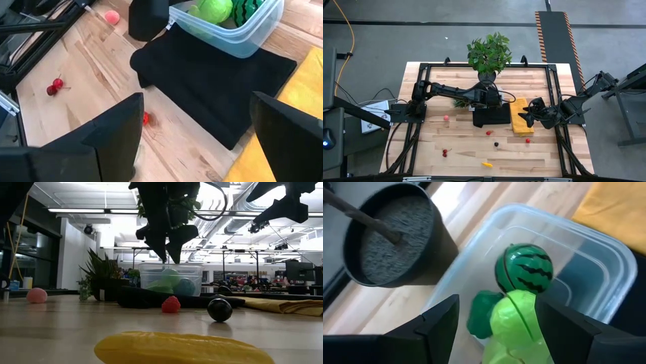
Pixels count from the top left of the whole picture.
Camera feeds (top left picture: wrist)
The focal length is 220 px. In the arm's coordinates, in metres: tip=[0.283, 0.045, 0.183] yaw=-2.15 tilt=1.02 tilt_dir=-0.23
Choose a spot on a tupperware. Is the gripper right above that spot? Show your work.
Tupperware: pixel (266, 15)
Going straight down, the gripper lands at: (272, 159)
Error right in the picture ≈ 0.038 m, after correcting for the viewing angle (in raw pixels, the point is left of the landing spot)
Error up in the picture ≈ 0.152 m
Picture right, in the arm's axes = (cos(yaw), sin(yaw)) = (cos(-2.15), sin(-2.15)) = (-0.547, -0.837)
Picture up, in the arm's axes = (-sin(yaw), cos(yaw)) = (0.837, -0.547)
Move = error right · picture right + error up · picture up = 0.038 · (-0.547, -0.837) + 0.152 · (0.837, -0.547) = (0.106, -0.115) m
Target = tip + move = (0.283, 0.045) + (0.106, -0.115) = (0.389, -0.070) m
Distance to move = √(0.106² + (-0.115)²) = 0.156 m
Lined up (within 0.02 m)? 0.156 ≥ 0.02, so no
